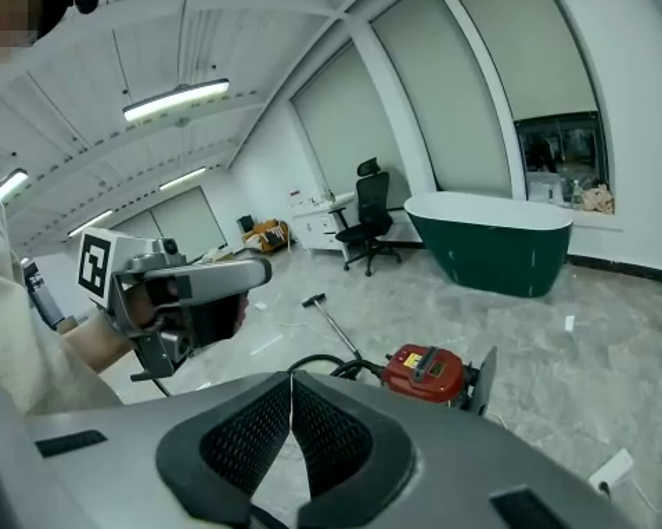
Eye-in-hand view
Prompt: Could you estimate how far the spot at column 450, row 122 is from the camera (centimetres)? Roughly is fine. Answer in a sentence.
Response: It's 172 cm away.

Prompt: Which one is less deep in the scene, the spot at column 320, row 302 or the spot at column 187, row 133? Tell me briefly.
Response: The spot at column 320, row 302, I think.

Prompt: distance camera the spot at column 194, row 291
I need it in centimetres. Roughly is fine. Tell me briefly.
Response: Looks like 14 cm.

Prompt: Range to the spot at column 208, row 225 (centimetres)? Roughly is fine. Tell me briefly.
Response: Looks like 546 cm.

